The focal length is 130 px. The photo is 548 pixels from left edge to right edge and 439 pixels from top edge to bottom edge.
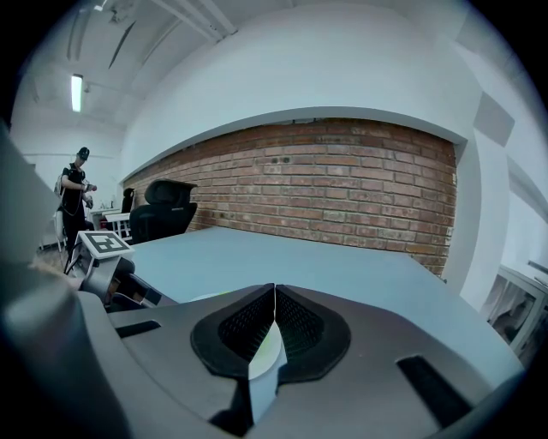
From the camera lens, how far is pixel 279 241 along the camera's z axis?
647 mm

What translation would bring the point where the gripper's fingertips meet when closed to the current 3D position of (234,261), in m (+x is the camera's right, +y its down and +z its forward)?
(-0.129, 0.087, 0.302)

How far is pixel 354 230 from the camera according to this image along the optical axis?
1.921 feet

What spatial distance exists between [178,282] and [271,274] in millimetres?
248

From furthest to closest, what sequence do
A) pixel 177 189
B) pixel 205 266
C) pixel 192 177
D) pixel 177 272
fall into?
pixel 192 177
pixel 177 189
pixel 205 266
pixel 177 272

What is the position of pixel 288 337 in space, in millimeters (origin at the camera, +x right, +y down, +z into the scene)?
(11, 92, 80)

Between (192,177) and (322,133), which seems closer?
(322,133)

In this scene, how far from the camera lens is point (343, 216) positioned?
0.600 m

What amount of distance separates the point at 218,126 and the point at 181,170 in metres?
0.640

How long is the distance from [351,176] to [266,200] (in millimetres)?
468

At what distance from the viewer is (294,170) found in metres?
0.662

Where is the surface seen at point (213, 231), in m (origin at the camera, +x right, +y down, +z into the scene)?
(-0.382, 0.070, 0.759)

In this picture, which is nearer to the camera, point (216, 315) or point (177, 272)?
point (216, 315)

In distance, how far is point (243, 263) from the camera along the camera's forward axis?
1.320 ft

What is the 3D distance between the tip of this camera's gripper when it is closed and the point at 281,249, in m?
0.451

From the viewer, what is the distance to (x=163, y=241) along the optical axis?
0.496 m

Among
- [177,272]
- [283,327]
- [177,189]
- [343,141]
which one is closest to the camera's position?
[283,327]

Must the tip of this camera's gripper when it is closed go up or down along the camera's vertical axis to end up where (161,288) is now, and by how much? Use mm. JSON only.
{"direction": "down", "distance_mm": 106}

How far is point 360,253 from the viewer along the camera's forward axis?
1.671 ft

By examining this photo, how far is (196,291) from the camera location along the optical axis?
248 millimetres

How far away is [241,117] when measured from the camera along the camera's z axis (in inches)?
23.19

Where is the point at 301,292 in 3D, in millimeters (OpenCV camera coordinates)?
(20, 55, 89)

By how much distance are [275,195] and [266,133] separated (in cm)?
38.3

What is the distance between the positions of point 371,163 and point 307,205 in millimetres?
388

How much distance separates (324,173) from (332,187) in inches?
3.14

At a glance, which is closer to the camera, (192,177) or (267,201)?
(267,201)

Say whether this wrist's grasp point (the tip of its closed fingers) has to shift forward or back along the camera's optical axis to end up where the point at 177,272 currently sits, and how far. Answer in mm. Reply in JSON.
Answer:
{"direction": "forward", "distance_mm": 195}
